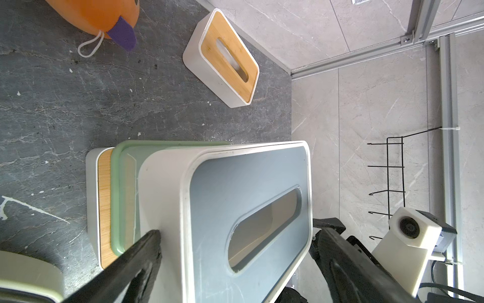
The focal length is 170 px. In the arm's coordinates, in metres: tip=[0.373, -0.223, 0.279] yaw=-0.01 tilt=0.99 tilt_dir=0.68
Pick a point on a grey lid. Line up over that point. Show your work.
Grey lid: at (248, 210)
Spot straight below the gripper: (221, 233)
Error right in the image ≈ 0.026 m
Error up in the image ≈ 0.008 m
Image right, in the arm's axes = (cos(yaw), sin(yaw)) = (cos(-0.01), sin(-0.01)) = (1.000, -0.010)
Image up, in the arm's axes = (-sin(yaw), cos(yaw)) = (0.010, 1.000)
Move = error right × image right + error up × image up = 0.026 × (1.000, -0.010) + 0.008 × (0.010, 1.000) = (0.026, 0.008) m
Target = tip + move = (0.373, -0.223) + (0.026, 0.008) = (0.399, -0.215) m
Length of the move = √(0.026² + 0.008²) = 0.027 m
Lined up already (within 0.02 m)? 0.027 ≥ 0.02, so no
